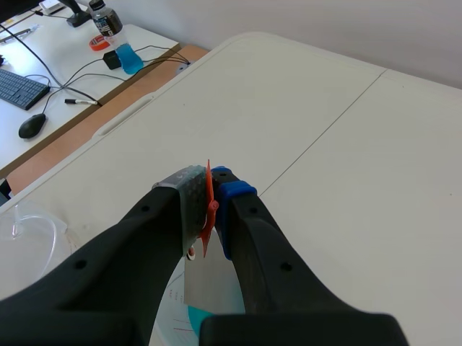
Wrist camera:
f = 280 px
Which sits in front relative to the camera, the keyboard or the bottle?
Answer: the bottle
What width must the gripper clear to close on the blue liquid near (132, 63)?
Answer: 0.056m
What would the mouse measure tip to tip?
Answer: 0.100m
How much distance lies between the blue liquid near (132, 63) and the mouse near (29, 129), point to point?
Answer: 0.372m
